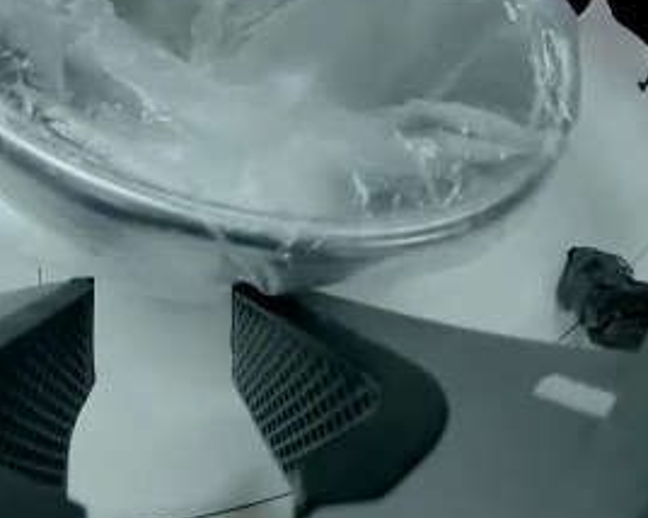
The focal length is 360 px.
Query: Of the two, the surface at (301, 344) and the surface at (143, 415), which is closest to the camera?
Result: the surface at (301, 344)
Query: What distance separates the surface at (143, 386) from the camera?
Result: 12.2 in
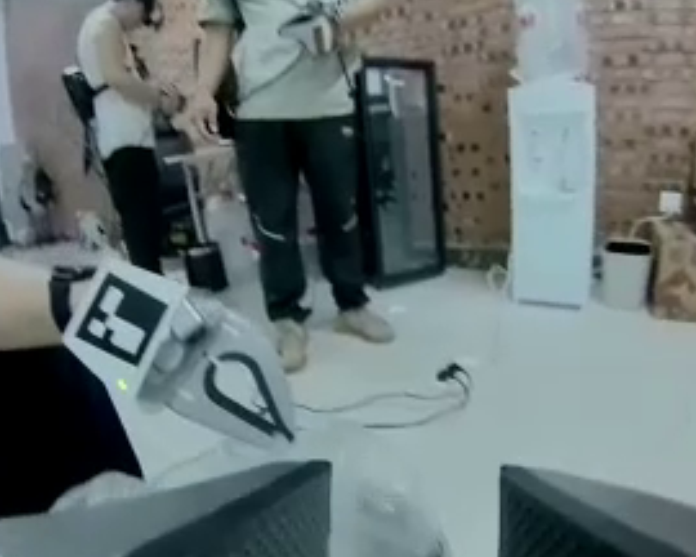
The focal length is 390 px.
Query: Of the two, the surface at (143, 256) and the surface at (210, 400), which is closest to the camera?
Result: the surface at (210, 400)
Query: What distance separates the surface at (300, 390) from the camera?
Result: 45.5 in
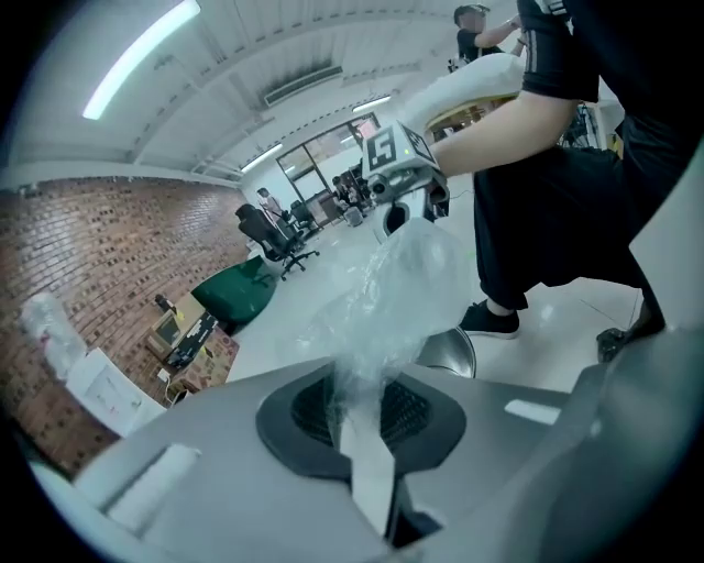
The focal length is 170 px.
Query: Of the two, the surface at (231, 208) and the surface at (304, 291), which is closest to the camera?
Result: the surface at (304, 291)
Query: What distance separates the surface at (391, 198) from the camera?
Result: 8.7 in
